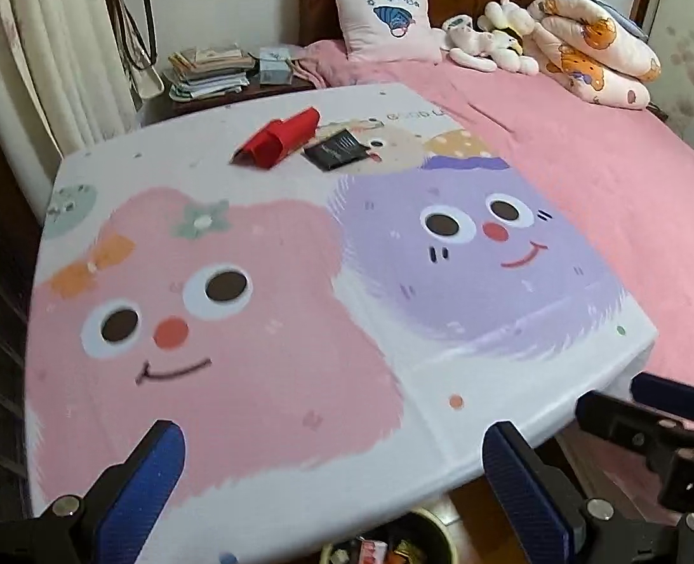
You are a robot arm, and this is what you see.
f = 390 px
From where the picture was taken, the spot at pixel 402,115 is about 61.9cm away.
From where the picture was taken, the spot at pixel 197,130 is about 56.5cm away.
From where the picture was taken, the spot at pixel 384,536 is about 65.3cm away.
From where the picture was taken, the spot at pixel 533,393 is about 30.7cm away.
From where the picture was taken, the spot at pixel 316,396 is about 29.6cm away.
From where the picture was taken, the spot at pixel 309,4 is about 116.6cm away.
